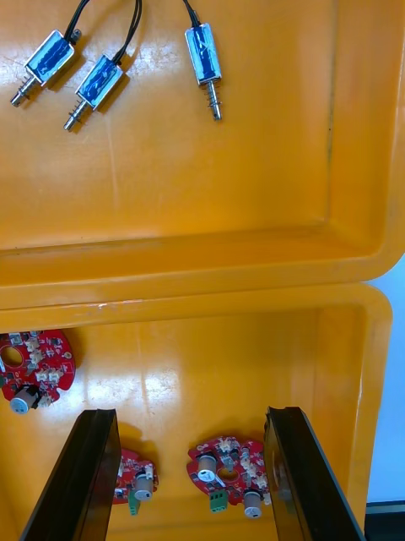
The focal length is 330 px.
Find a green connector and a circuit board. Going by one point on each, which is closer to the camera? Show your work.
Green connector: pixel (218, 500), depth ≈ 30.7 cm
Circuit board: pixel (50, 361), depth ≈ 25.1 cm
Comparison: 25.1 < 30.7
Answer: circuit board
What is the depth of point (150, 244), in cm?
22.8
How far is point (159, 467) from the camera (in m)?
0.31
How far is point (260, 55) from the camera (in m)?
0.21
